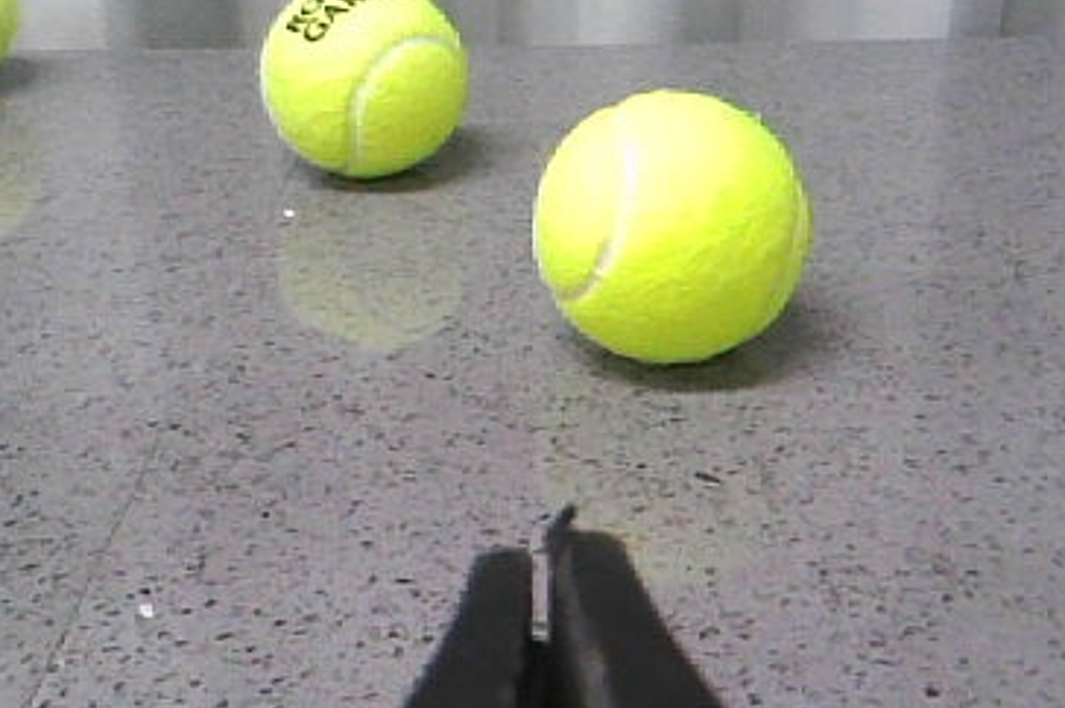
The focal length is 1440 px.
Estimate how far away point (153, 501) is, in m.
0.30
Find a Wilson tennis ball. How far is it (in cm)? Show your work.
Position in the image: (361, 57)
Opposite edges: (261, 76), (466, 76)
Size in pixels = 466 - 261 = 205 px
Actual size ≈ 6.6 cm
Depth = focal length × actual size / size in pixels = 1440 × 6.6 / 205 = 46.4 cm
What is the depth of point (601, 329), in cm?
33.8
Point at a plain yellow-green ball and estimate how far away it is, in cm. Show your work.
Position in the image: (671, 215)
Opposite edges: (536, 226), (808, 226)
Size in pixels = 808 - 536 = 272 px
Actual size ≈ 6.5 cm
Depth = focal length × actual size / size in pixels = 1440 × 6.5 / 272 = 34.4 cm
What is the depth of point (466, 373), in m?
0.35
